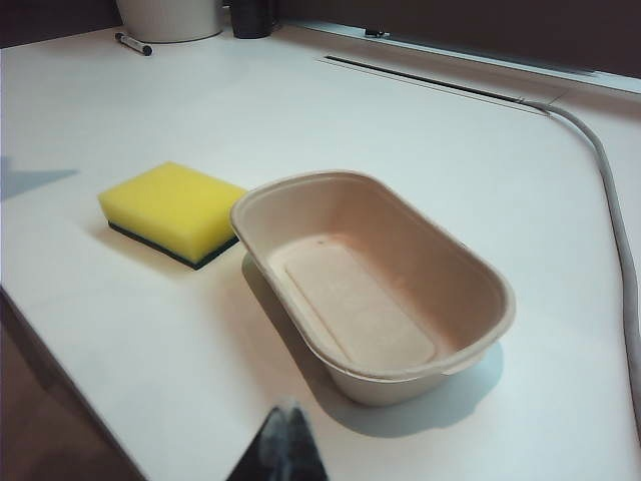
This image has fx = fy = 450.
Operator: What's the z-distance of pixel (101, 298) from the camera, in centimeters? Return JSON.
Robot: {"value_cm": 30.8}
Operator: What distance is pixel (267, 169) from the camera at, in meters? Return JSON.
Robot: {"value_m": 0.453}
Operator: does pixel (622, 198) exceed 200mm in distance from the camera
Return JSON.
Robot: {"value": true}
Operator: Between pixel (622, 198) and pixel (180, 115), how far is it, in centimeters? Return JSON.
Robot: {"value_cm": 48.8}
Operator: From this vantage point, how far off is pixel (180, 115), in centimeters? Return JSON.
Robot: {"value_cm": 57.3}
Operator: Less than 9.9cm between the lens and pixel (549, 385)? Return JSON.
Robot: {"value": false}
